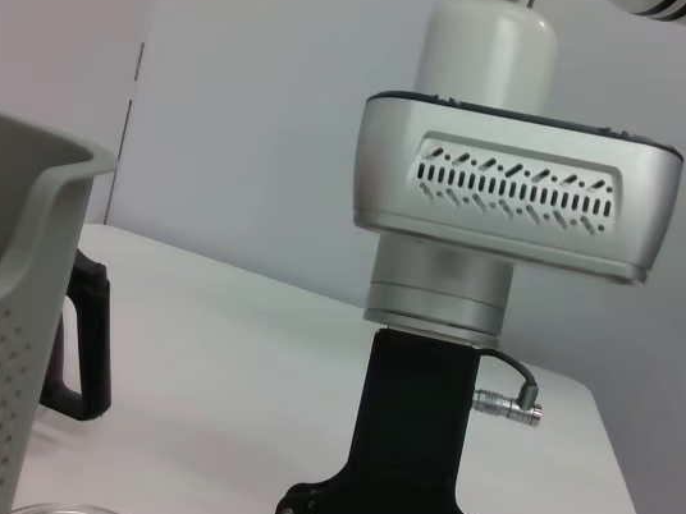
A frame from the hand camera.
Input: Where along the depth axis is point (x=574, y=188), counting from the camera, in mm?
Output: 270
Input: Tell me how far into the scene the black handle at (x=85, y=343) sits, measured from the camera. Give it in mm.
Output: 443
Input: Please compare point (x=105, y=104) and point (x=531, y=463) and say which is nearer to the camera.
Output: point (x=531, y=463)
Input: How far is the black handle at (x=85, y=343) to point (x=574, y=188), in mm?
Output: 292
